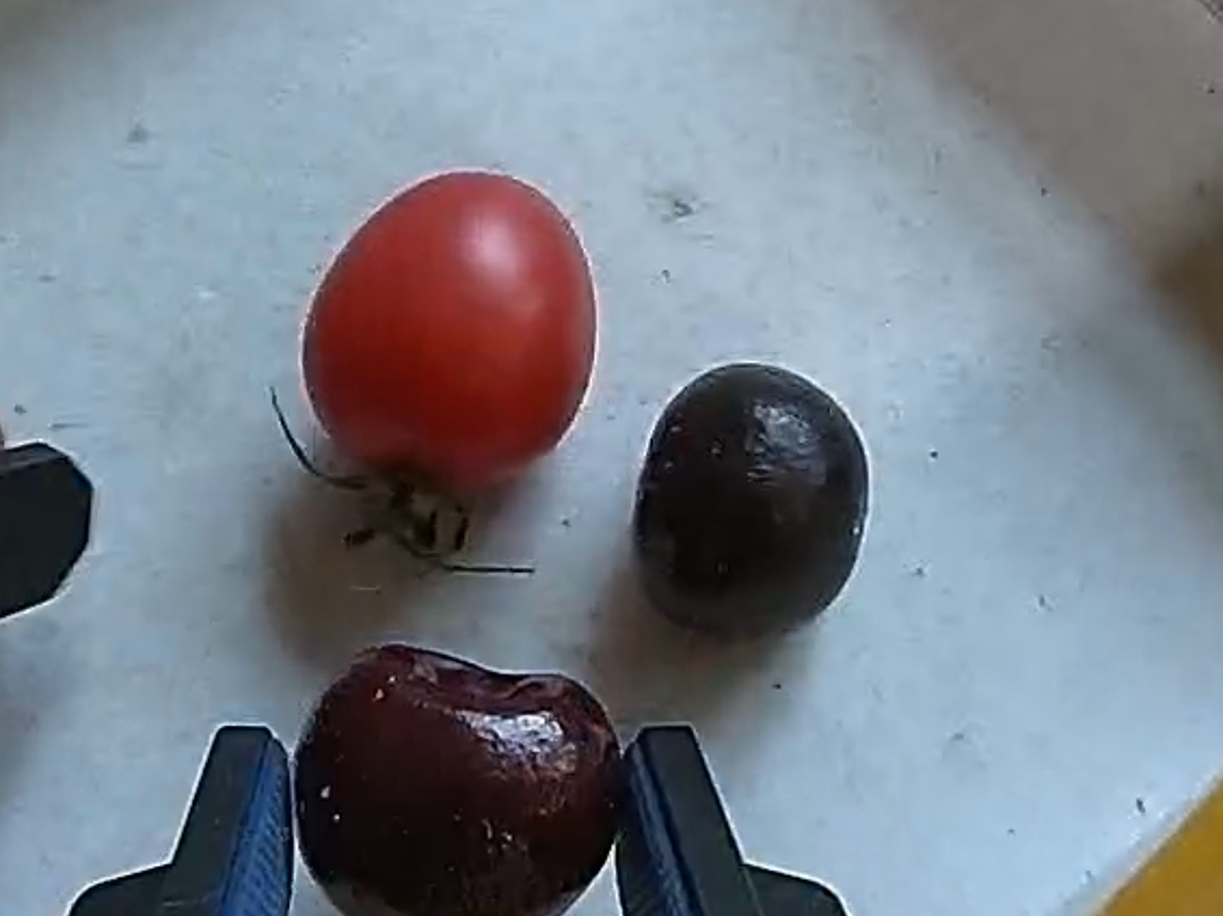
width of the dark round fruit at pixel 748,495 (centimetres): 2.3
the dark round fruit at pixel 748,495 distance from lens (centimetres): 12.8
